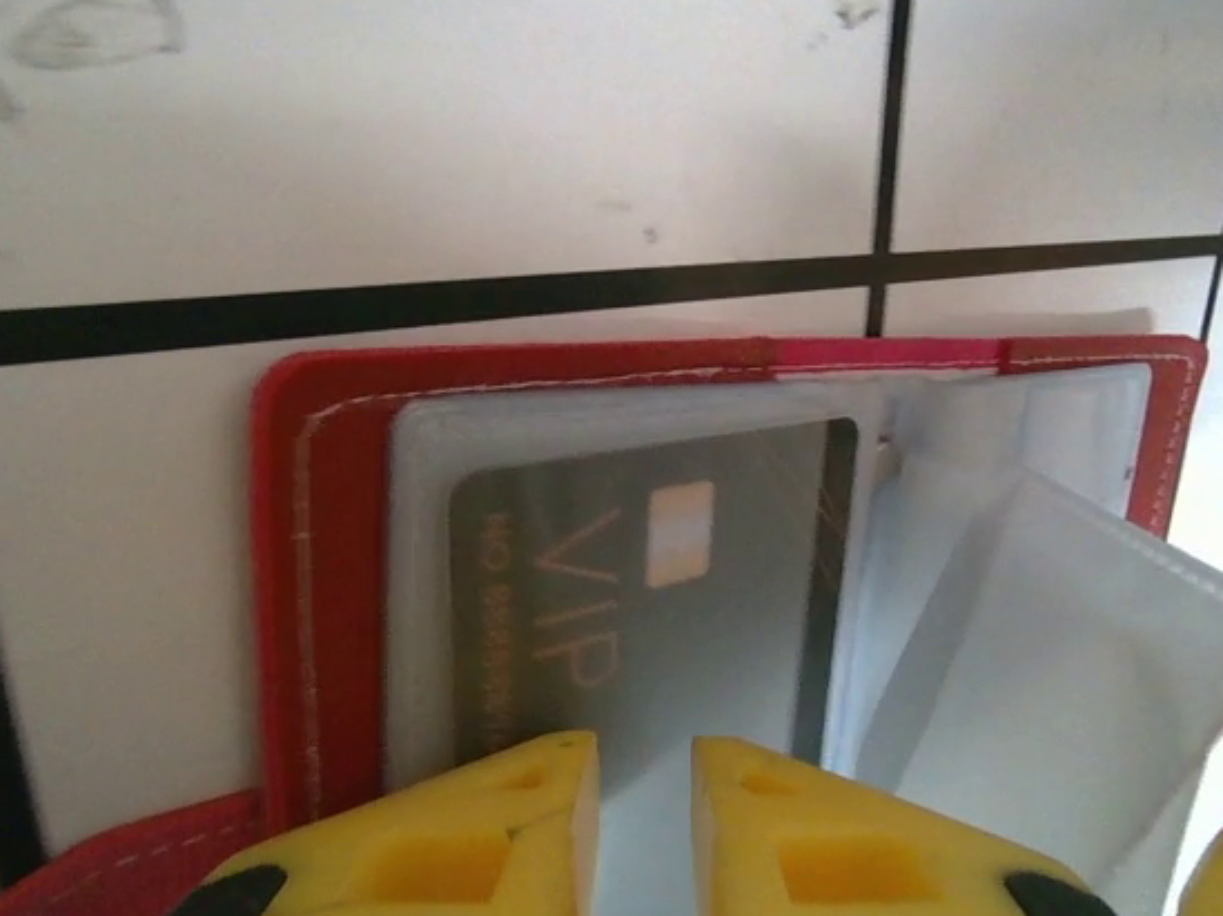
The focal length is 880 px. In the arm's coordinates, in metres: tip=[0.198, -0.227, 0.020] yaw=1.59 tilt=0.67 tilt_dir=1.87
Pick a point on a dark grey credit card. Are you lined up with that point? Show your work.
Dark grey credit card: at (638, 582)
Spot straight below the gripper: (609, 746)
Offset right in the image ≈ 0.003 m
Offset up in the image ≈ 0.019 m
Image right, in the arm's axes = (cos(yaw), sin(yaw)) = (cos(1.59), sin(1.59)) = (-0.019, 1.000)
Image up, in the arm's axes = (-sin(yaw), cos(yaw)) = (-1.000, -0.019)
Move = offset right * image right + offset up * image up = 0.003 * (-0.019, 1.000) + 0.019 * (-1.000, -0.019) = (-0.019, 0.003) m
Goal = tip + move = (0.198, -0.227) + (-0.019, 0.003) = (0.179, -0.224) m
Length of the move = sqrt((-0.019)^2 + 0.003^2) = 0.019 m
Lined up (within 0.02 m)? 0.019 < 0.02, so yes
